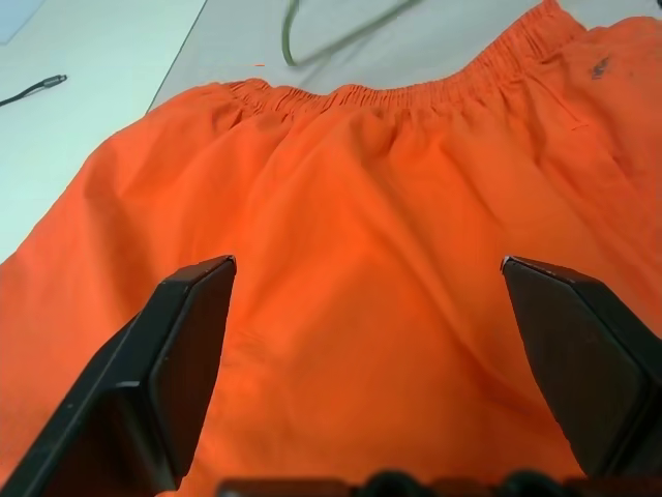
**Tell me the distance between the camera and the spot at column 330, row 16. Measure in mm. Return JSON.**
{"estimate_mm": 352}

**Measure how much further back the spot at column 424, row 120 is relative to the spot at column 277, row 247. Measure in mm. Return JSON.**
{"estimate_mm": 32}

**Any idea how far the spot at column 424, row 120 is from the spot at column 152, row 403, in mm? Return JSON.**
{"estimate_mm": 212}

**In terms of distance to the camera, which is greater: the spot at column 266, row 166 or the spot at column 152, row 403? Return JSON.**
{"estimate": "spot at column 266, row 166"}

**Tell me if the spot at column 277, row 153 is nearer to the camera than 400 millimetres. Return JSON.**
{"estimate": true}

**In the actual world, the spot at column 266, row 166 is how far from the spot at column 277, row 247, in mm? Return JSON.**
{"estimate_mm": 62}

